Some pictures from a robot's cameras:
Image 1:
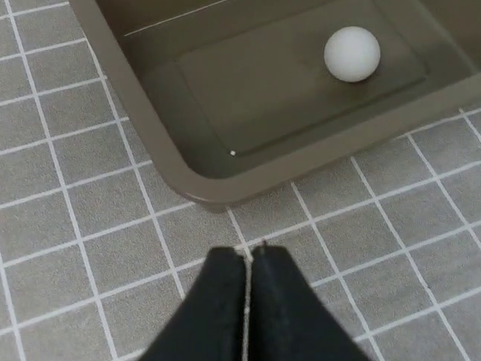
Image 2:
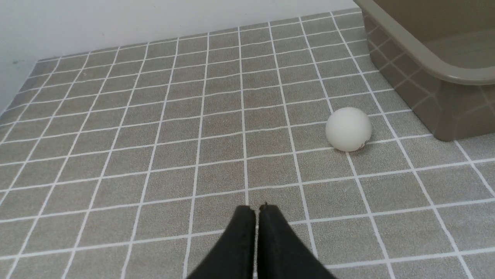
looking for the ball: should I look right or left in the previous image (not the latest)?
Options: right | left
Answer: right
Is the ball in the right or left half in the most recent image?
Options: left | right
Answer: right
